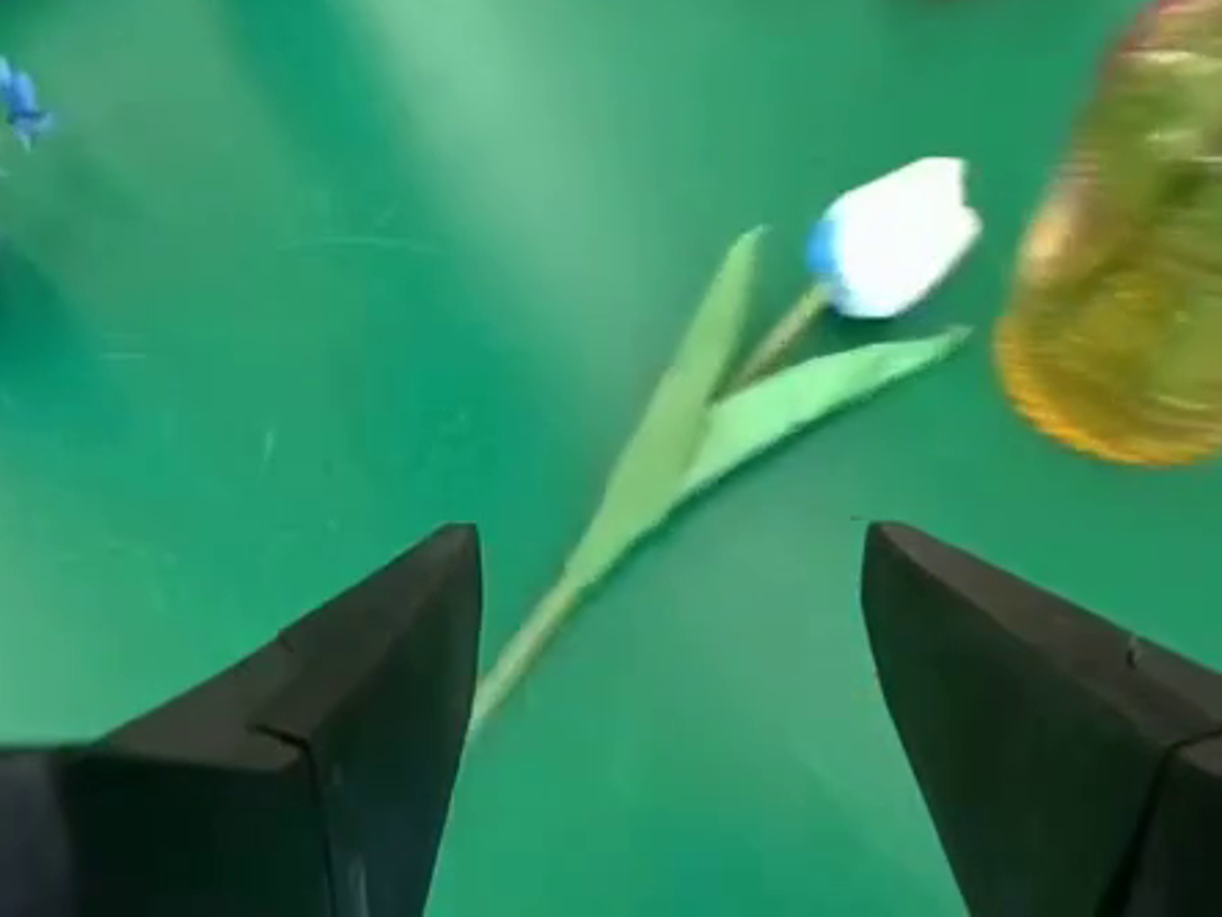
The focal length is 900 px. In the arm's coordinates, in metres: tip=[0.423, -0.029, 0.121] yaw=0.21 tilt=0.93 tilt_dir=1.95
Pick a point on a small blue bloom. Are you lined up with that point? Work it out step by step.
Small blue bloom: at (15, 89)
Where the gripper would land if it went straight down: (740, 752)
Error right in the picture ~ -0.253 m
Error up in the picture ~ 0.247 m
Picture right, in the arm's axes = (cos(yaw), sin(yaw)) = (cos(0.21), sin(0.21)) = (0.978, 0.208)
Picture up, in the arm's axes = (-sin(yaw), cos(yaw)) = (-0.208, 0.978)
Move = error right * picture right + error up * picture up = -0.253 * (0.978, 0.208) + 0.247 * (-0.208, 0.978) = (-0.299, 0.189) m
Goal = tip + move = (0.423, -0.029) + (-0.299, 0.189) = (0.124, 0.160) m
Length of the move = sqrt((-0.299)**2 + 0.189**2) = 0.354 m
Lined up (within 0.02 m)? 0.354 >= 0.02, so no
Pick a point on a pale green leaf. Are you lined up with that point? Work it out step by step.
Pale green leaf: at (816, 389)
Where the gripper would land if it went straight down: (740, 752)
Error right in the picture ~ 0.029 m
Error up in the picture ~ 0.088 m
Picture right, in the arm's axes = (cos(yaw), sin(yaw)) = (cos(0.21), sin(0.21)) = (0.978, 0.208)
Picture up, in the arm's axes = (-sin(yaw), cos(yaw)) = (-0.208, 0.978)
Move = error right * picture right + error up * picture up = 0.029 * (0.978, 0.208) + 0.088 * (-0.208, 0.978) = (0.010, 0.092) m
Goal = tip + move = (0.423, -0.029) + (0.010, 0.092) = (0.433, 0.063) m
Length of the move = sqrt(0.010**2 + 0.092**2) = 0.093 m
Lined up (within 0.02 m)? 0.093 >= 0.02, so no
